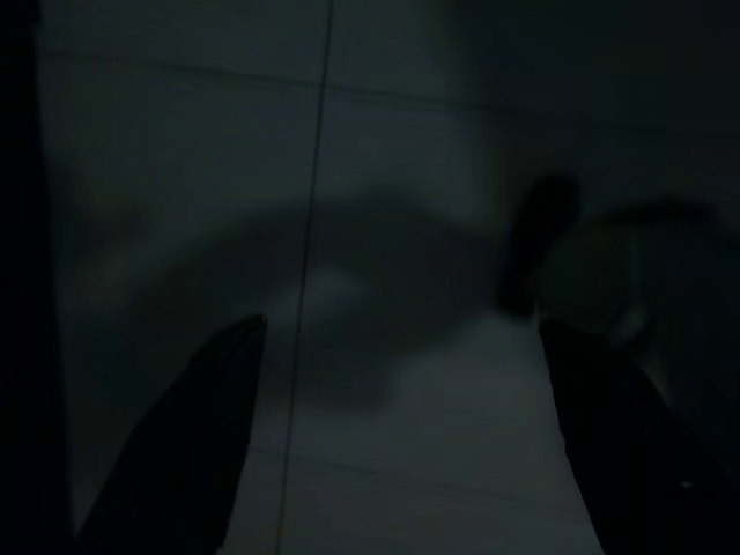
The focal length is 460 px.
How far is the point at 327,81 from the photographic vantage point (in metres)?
0.55

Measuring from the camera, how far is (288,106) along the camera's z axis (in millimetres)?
564

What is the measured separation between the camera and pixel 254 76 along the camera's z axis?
1.847 feet

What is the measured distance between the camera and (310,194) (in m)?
0.59

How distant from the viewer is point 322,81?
552 millimetres

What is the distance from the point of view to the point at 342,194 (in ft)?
1.91

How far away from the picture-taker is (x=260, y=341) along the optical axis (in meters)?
0.10

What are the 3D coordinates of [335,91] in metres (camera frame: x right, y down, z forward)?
(-0.041, -0.220, 0.552)

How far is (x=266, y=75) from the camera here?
1.836 ft

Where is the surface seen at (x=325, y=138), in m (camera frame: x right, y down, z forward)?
(-0.054, -0.168, 0.566)

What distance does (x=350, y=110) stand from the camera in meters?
0.56
